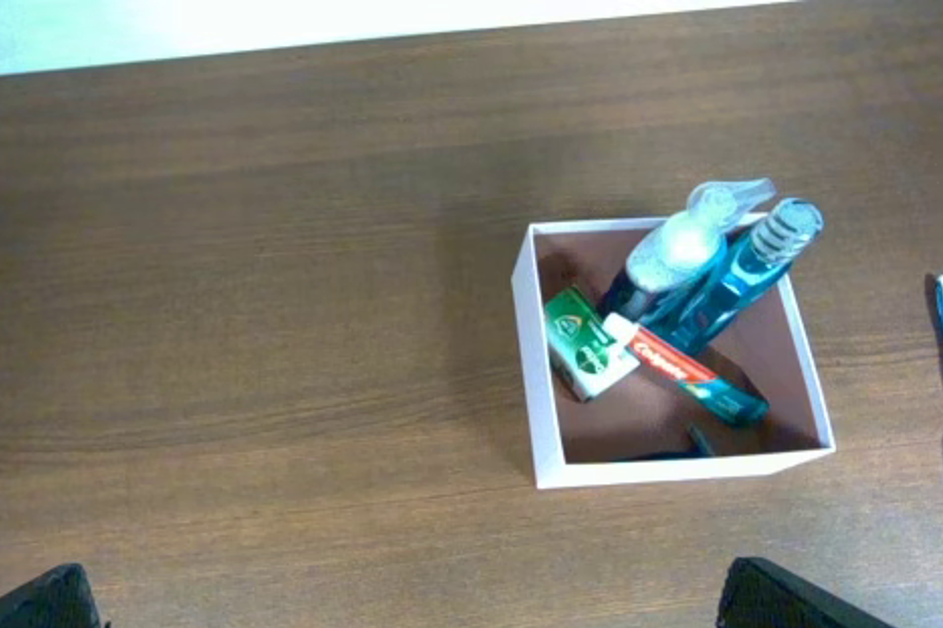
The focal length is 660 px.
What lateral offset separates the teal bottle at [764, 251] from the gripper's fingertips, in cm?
Right: 23 cm.
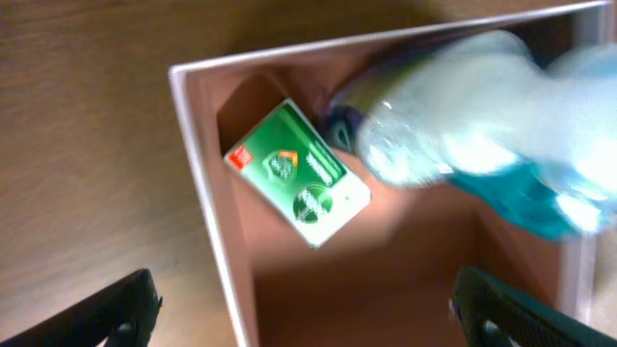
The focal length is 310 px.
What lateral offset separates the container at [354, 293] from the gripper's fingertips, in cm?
Right: 4 cm.
